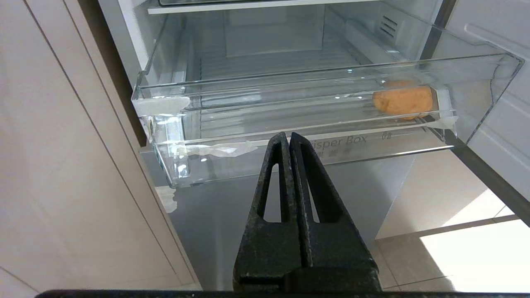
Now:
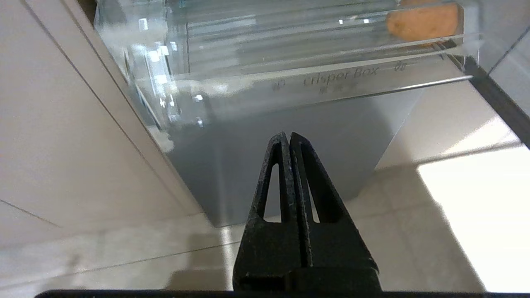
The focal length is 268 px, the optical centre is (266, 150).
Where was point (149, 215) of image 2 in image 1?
[140, 284]
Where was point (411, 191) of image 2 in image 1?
[417, 263]
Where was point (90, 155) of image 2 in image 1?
[93, 214]
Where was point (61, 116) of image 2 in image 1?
[73, 175]
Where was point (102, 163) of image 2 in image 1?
[102, 223]
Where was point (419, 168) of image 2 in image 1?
[422, 239]
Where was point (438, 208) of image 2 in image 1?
[446, 282]
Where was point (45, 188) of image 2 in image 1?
[39, 249]
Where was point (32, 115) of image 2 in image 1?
[47, 173]
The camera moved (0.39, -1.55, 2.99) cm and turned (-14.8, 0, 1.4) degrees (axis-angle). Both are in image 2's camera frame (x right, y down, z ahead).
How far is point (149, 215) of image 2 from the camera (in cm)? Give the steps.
Same point in image 1: (140, 284)
Lens distortion: small
Corrected for the turn = (140, 284) rotated by (14.8, 0, -1.4) degrees = (153, 208)
Parallax in y = 208 - 215 = -7 px, too small to triangulate
Depth ≈ 106.5 cm
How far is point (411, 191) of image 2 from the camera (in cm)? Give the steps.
Same point in image 1: (417, 263)
Lens distortion: small
Corrected for the turn = (417, 263) rotated by (14.8, 0, -1.4) degrees = (408, 185)
Parallax in y = 185 - 191 = -6 px, too small to triangulate
Depth ≈ 111.6 cm
